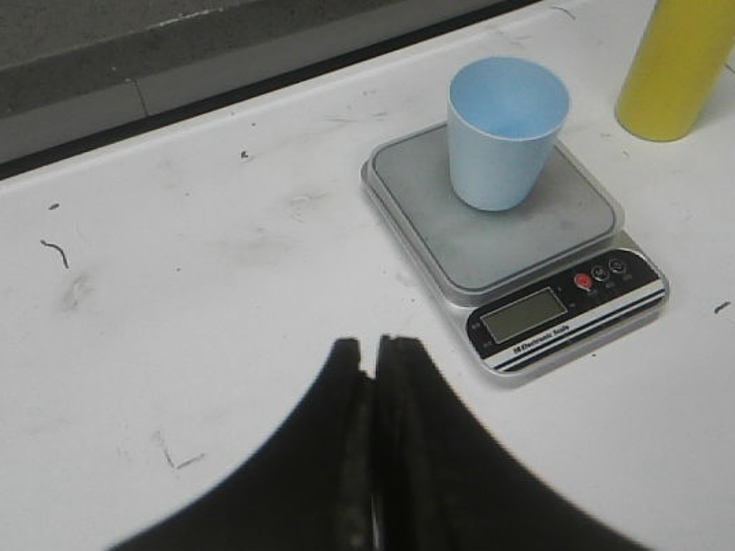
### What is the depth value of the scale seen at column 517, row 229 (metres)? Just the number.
0.452

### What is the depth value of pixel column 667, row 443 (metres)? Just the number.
0.409

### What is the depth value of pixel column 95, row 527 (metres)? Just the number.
0.385

